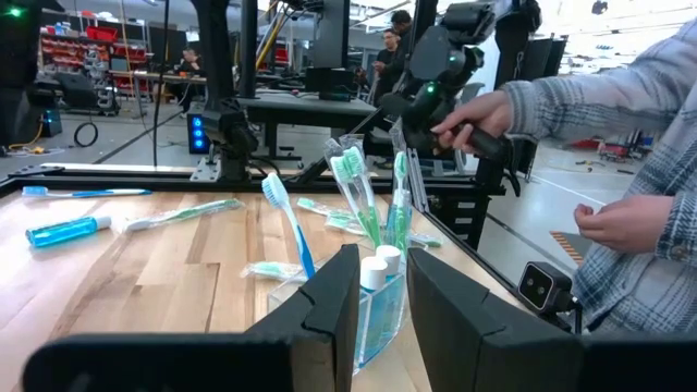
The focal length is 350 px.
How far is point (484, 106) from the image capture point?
1.434 feet

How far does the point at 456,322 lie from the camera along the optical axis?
0.068 metres

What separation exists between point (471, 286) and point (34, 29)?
0.618 metres

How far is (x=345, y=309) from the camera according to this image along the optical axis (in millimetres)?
72

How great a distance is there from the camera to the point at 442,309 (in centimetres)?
7.5

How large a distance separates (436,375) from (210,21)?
0.623 metres

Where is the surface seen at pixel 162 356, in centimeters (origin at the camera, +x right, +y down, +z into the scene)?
(-1.9, 1.6, 3.6)

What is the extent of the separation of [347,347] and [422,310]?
0.021m

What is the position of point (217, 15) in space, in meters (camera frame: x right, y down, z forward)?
(-0.215, -0.294, 0.559)

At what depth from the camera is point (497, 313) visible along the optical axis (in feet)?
0.215

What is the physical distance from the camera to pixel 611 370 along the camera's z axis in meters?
0.036

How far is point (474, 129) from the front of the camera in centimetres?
44.1

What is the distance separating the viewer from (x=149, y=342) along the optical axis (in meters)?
0.036

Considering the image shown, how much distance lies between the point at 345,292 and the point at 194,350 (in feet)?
0.139

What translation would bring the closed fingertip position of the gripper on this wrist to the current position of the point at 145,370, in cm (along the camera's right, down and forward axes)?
(-3.2, -0.1, -7.3)

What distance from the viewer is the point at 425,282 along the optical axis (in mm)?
86

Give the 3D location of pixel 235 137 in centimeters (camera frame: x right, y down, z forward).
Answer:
(-20.2, -10.8, 61.3)

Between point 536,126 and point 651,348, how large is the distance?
0.453 m

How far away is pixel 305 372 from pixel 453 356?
0.041 meters

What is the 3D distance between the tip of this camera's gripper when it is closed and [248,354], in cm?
7.7
